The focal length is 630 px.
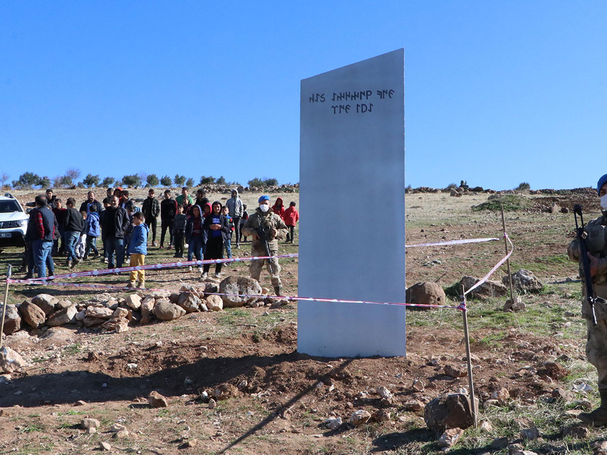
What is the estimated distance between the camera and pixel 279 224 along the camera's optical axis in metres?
12.0

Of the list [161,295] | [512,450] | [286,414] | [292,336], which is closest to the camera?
[512,450]

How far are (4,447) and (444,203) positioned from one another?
29.1 m

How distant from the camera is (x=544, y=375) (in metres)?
6.32

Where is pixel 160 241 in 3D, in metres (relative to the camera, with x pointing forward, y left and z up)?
(20.45, 4.61, -0.45)

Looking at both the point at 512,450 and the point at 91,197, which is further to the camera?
the point at 91,197

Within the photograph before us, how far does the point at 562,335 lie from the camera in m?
8.09

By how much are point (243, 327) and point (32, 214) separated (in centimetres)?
571

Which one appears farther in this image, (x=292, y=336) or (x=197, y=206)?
(x=197, y=206)

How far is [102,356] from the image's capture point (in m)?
8.45

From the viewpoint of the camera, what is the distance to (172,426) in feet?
19.1

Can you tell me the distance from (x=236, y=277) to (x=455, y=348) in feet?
15.4

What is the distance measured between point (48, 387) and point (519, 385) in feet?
17.0

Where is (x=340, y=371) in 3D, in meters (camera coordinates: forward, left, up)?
(6.71, -0.40, -1.54)

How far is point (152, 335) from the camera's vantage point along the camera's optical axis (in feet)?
31.0

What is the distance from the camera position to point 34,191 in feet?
139

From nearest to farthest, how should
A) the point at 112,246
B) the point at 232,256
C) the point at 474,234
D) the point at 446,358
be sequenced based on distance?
the point at 446,358, the point at 112,246, the point at 232,256, the point at 474,234

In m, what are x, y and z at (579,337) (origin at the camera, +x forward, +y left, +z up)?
(8.07, -3.59, -1.43)

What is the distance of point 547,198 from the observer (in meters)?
31.7

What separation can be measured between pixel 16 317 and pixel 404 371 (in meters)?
6.19

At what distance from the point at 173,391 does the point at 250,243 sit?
13161mm

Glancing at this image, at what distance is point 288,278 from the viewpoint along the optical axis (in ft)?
46.8

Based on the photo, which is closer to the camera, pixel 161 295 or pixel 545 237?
pixel 161 295
